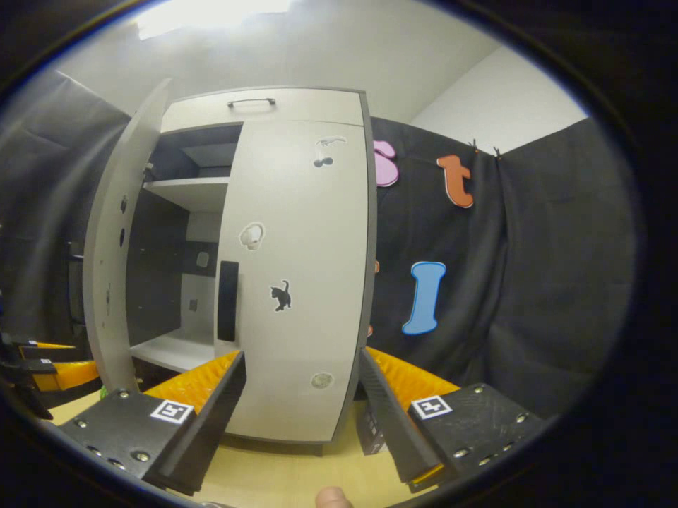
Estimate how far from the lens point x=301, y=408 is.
0.306 m.
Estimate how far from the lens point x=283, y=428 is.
0.298 m.
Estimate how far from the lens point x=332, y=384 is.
0.320 m.
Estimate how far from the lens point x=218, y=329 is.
0.286 m.
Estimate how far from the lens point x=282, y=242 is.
0.332 m.
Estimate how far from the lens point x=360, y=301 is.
0.343 m.
